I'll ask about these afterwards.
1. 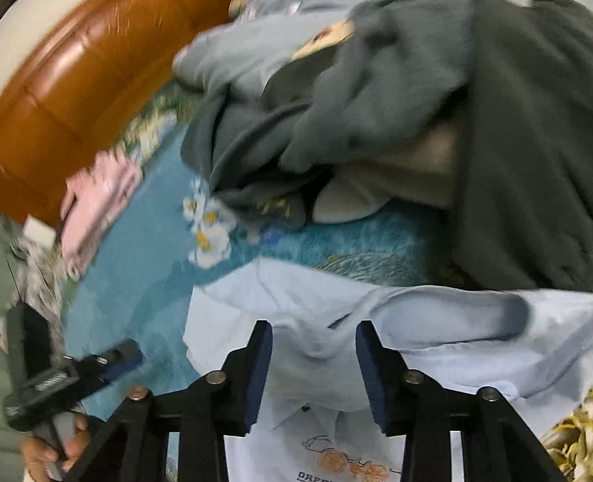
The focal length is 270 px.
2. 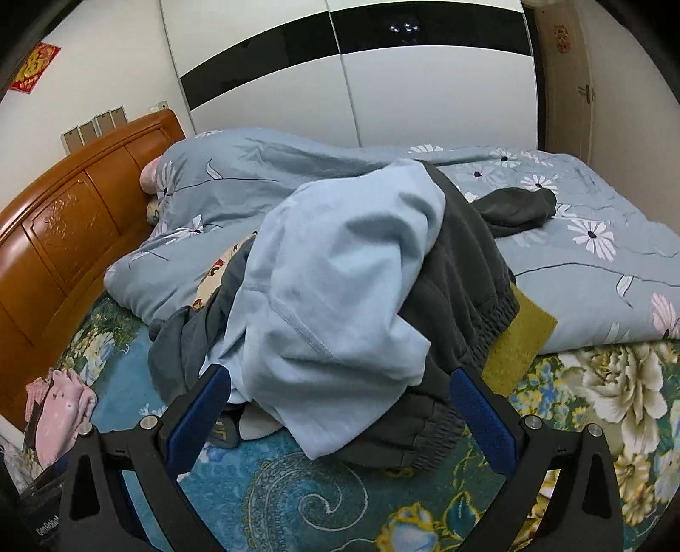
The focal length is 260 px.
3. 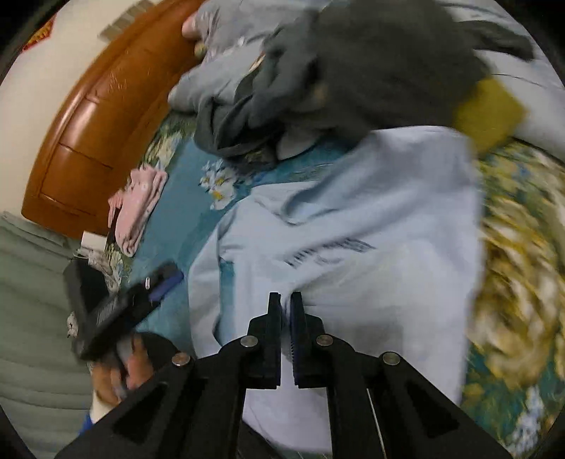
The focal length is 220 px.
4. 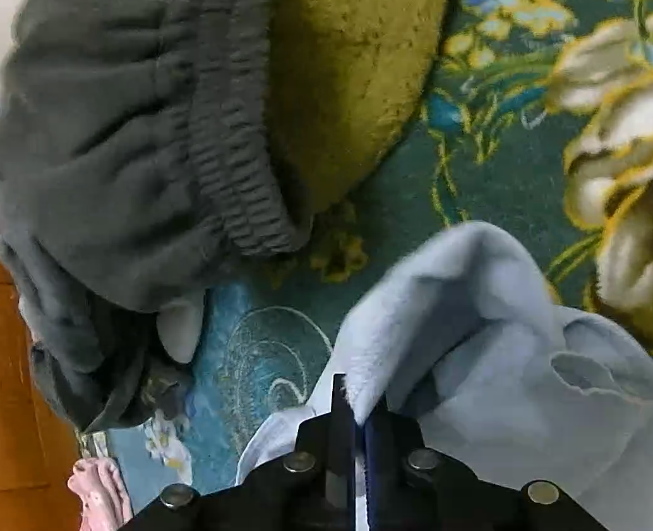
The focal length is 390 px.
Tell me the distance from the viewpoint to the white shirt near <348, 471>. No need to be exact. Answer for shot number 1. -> The depth is 14 cm.
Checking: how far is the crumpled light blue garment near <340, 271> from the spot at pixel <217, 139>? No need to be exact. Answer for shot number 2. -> It comes to 92 cm.
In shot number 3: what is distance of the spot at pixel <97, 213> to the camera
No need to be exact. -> The camera is 83 cm from the spot at pixel <97, 213>.
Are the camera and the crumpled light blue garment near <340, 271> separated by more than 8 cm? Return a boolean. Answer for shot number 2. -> true
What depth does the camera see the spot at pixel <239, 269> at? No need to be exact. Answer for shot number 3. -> Estimated at 34 cm.
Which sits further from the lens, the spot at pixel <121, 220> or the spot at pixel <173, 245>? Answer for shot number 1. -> The spot at pixel <121, 220> is further.
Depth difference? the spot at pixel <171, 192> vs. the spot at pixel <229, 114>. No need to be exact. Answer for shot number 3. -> 29 cm more distance.
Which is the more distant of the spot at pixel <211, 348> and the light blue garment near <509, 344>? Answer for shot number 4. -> The spot at pixel <211, 348>.
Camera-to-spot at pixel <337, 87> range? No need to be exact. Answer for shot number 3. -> I'd estimate 19 cm.
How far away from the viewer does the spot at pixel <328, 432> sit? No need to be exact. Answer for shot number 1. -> I'd say 16 cm.
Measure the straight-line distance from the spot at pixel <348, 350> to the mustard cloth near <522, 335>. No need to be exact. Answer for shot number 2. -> Straight line: 25 cm.
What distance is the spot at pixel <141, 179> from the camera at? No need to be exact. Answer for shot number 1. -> I'd say 48 cm.
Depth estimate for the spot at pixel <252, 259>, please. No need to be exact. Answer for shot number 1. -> Around 27 cm.
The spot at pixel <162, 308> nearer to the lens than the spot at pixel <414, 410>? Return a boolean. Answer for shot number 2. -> false
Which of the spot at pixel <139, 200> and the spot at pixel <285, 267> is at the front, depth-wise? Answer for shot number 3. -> That's the spot at pixel <285, 267>.
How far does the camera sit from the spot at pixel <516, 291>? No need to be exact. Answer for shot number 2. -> It's roughly 29 cm from the lens.
